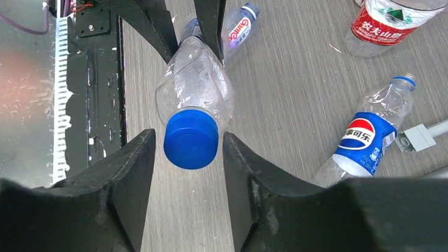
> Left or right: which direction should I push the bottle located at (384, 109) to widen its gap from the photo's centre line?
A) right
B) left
A) right
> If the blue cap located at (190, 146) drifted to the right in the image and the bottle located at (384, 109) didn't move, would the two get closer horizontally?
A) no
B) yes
B) yes
